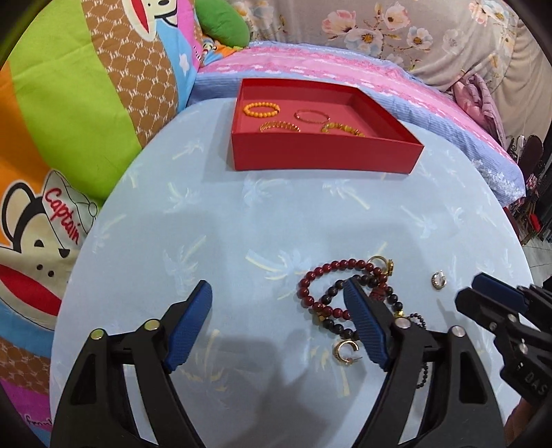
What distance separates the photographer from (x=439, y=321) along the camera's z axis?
13.4cm

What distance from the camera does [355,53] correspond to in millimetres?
819

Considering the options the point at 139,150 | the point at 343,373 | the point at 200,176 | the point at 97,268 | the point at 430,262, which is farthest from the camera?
the point at 139,150

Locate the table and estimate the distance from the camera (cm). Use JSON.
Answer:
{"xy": [242, 214], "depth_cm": 19.4}

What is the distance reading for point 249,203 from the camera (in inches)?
8.00

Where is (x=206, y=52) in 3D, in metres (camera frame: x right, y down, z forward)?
(-0.212, -0.522, 0.465)

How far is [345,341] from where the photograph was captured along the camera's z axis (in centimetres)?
12.9

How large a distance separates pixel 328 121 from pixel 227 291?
315 millimetres

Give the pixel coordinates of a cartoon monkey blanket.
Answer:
(69, 138)

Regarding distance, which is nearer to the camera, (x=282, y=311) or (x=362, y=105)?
(x=282, y=311)

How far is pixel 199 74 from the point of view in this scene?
0.404m

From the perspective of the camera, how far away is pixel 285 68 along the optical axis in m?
0.454

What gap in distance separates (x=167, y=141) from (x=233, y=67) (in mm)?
351

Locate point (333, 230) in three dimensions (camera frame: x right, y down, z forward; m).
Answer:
(0.052, 0.006, 0.189)

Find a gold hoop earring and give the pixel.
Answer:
[346,350]

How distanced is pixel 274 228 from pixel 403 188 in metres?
0.178

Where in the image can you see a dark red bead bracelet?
(327,268)

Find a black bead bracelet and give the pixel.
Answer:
[333, 324]

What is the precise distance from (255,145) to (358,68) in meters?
0.763

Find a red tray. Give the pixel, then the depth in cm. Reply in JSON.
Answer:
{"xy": [324, 160], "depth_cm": 22.9}

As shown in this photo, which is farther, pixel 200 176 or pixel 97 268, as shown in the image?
pixel 200 176

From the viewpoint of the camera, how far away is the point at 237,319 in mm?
138

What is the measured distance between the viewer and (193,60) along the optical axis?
371mm
